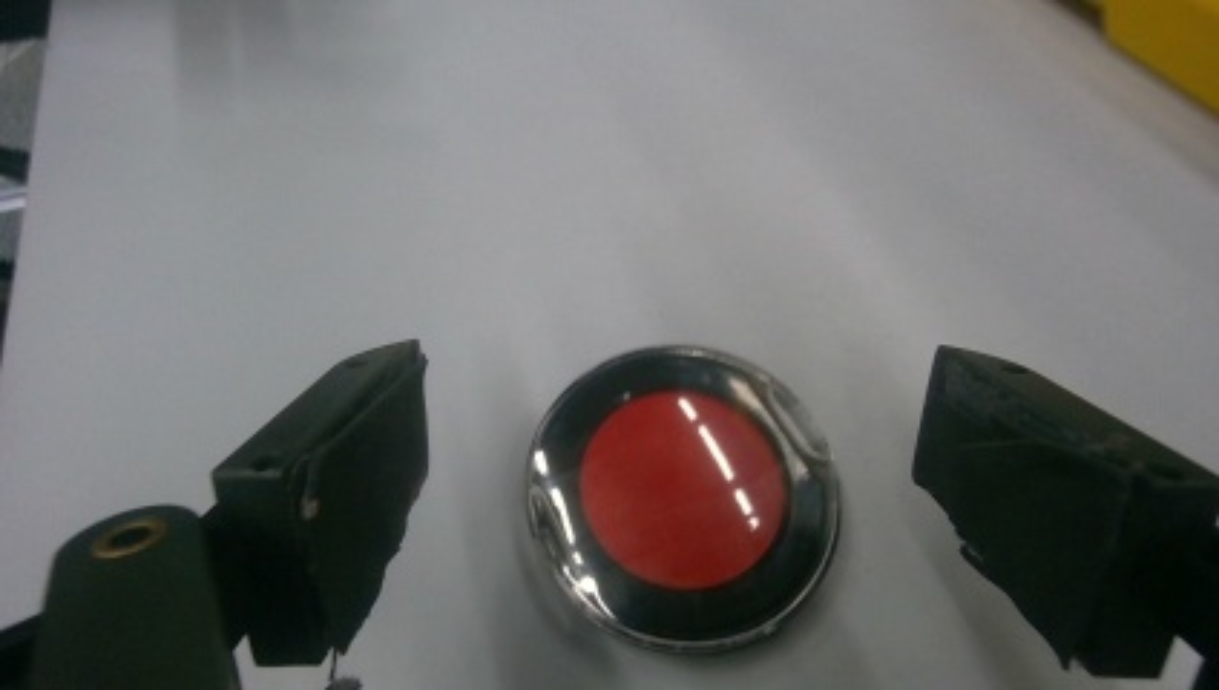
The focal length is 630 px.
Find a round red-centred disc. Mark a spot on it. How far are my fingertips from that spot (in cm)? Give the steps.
Where the fingertips would meet: at (658, 380), depth: about 11.2 cm
Round red-centred disc: at (682, 490), depth: about 12.2 cm
Ahead = object depth - fingertip depth = 12.2 - 11.2 = 1.0 cm
Right of the fingertips: about 0.6 cm
Down from the fingertips: about 2.2 cm
Distance = sqrt(ahead^2 + right^2 + down^2) = sqrt(1.0^2 + 0.6^2 + 2.2^2) = 2.5 cm
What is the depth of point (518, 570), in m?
0.122
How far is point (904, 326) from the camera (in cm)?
15.2
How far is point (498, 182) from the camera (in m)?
0.181
